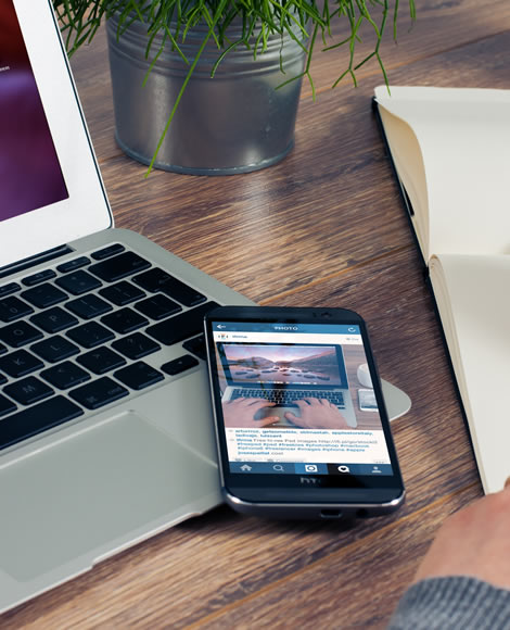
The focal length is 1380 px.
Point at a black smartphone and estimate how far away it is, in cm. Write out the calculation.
Pixel: (298, 415)
Edges: (249, 306), (348, 517)
Apparent span = √((348 - 249)² + (517 - 306)²) = 233 px
Physical span ≈ 9.8 cm
Distance = focal length × physical span / apparent span = 1380 × 9.8 / 233 = 58.0 cm
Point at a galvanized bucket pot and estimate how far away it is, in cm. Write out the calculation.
Pixel: (205, 104)
Edges: (114, 91), (294, 113)
Apparent span = √((294 - 114)² + (113 - 91)²) = 181 px
Physical span ≈ 10.0 cm
Distance = focal length × physical span / apparent span = 1380 × 10.0 / 181 = 76.2 cm
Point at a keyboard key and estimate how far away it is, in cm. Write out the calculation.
Pixel: (180, 325)
Edges: (154, 338), (218, 305)
Apparent span = √((218 - 154)² + (338 - 305)²) = 72 px
Physical span ≈ 3.3 cm
Distance = focal length × physical span / apparent span = 1380 × 3.3 / 72 = 63.2 cm
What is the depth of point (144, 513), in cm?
54.8
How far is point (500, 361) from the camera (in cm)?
63.2
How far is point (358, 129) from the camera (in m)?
0.85
